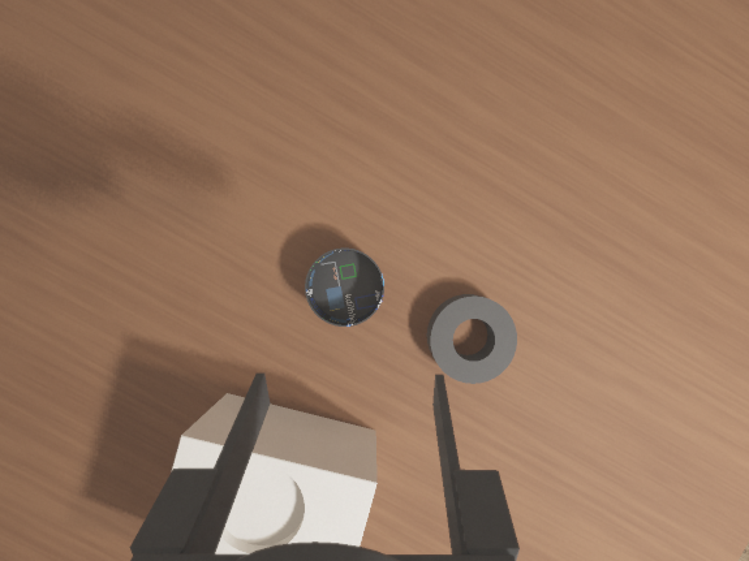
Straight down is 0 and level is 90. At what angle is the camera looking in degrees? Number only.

3

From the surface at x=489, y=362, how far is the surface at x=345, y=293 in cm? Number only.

12.0

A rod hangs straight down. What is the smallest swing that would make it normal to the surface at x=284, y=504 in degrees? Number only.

0

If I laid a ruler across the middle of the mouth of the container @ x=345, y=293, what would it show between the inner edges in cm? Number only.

5.4

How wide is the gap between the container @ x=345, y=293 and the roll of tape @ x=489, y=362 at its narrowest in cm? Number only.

4.3

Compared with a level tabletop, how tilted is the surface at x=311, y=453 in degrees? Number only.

90

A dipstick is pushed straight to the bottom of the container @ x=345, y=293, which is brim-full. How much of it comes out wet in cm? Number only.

2.2

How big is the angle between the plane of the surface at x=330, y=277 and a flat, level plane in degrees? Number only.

0

